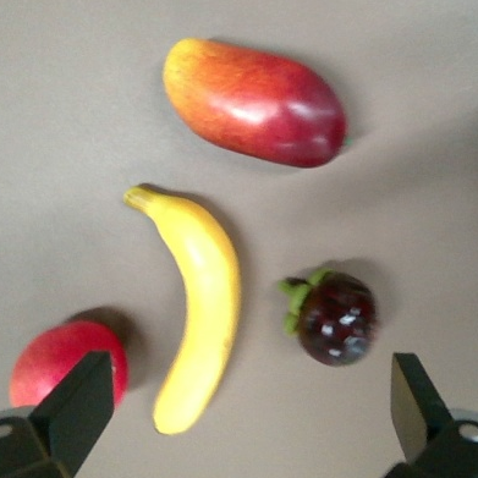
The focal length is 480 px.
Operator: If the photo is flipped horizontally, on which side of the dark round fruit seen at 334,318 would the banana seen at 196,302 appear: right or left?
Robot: right
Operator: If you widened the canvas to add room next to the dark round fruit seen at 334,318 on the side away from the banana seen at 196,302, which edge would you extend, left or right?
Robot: right
